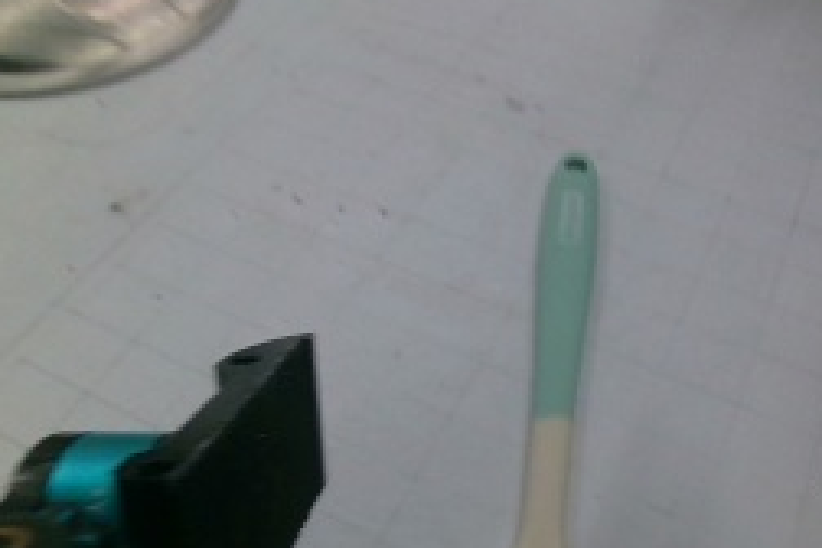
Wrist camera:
Question: At a 30 millimetres opening, is the green handle narrow enough for the gripper fingers?
(a) Yes
(b) No
Answer: (a) Yes

Question: To sit in the horizontal centre of the image, should the green handle move right or left?
(a) left
(b) right
Answer: (a) left

